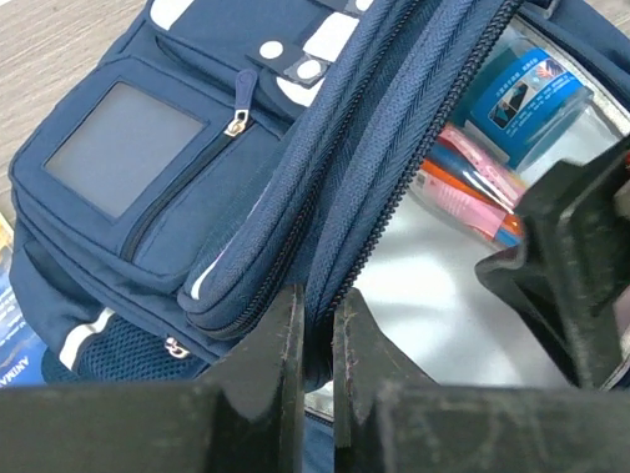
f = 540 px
| which nearer the spot at pixel x=54, y=82 or the spot at pixel x=129, y=136 | the spot at pixel x=129, y=136 |
| the spot at pixel x=129, y=136 to the spot at pixel x=504, y=258 straight line | 23.4 cm |
| viewer distance to the spot at pixel x=504, y=258 | 22.3 cm |
| the spot at pixel x=245, y=61 → the spot at pixel x=318, y=295 length | 24.0 cm |
| the spot at pixel x=245, y=61 minus the spot at pixel x=590, y=307 depth | 16.7 cm |
| sensor-to-spot at pixel x=318, y=295 distance | 12.7 cm |
| distance the spot at pixel x=593, y=234 to the spot at pixel x=54, y=82 | 47.1 cm |
